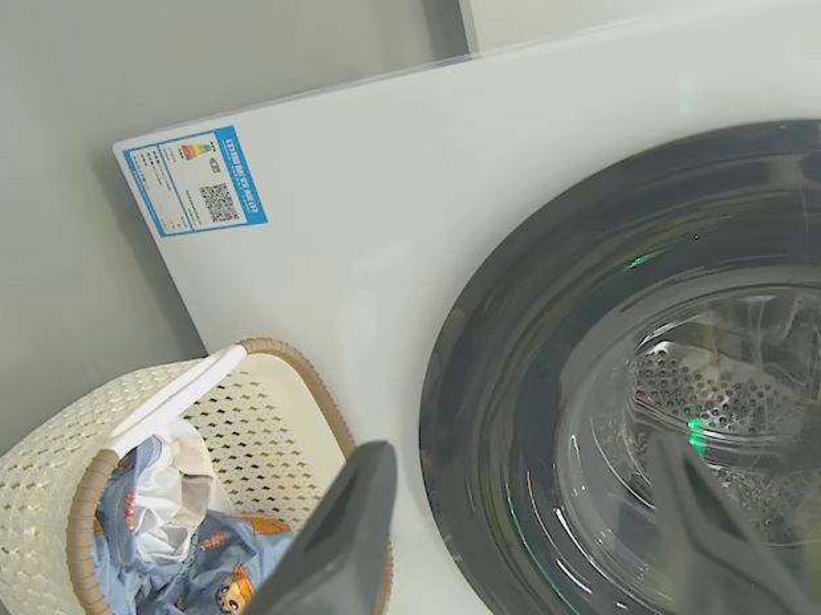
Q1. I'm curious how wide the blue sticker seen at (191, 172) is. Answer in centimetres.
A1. About 6.4 centimetres, judging by the image.

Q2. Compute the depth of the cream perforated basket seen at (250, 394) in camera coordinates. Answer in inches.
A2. I'd estimate 19.7 inches.

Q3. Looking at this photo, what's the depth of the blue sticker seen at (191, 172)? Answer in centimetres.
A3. Depth: 46.2 centimetres.

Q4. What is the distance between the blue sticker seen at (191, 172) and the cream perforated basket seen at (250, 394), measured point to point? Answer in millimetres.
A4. That's roughly 166 millimetres.

